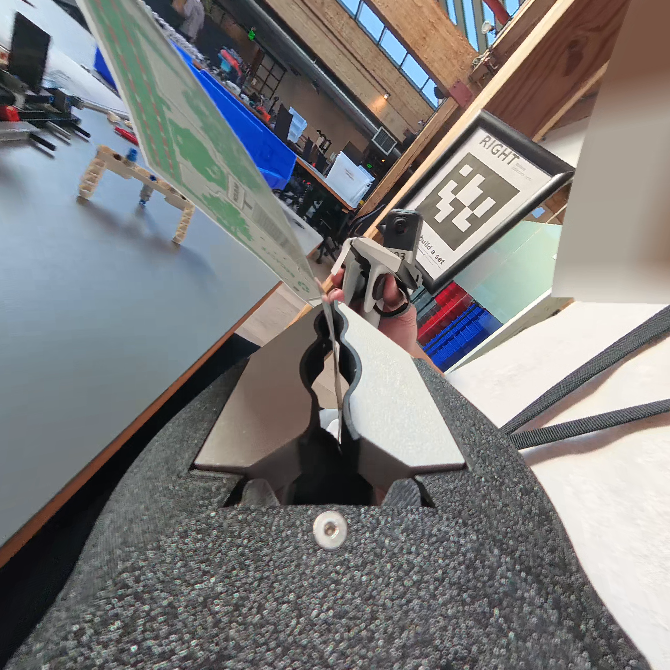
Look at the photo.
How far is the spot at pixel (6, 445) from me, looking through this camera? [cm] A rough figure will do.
9 cm
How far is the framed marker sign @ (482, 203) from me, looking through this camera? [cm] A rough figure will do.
57 cm
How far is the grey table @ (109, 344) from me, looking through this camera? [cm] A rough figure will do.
14 cm
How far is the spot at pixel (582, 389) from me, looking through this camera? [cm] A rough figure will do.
21 cm
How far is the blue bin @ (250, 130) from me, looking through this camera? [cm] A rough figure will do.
44 cm
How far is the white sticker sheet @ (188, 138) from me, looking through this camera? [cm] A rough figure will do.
8 cm
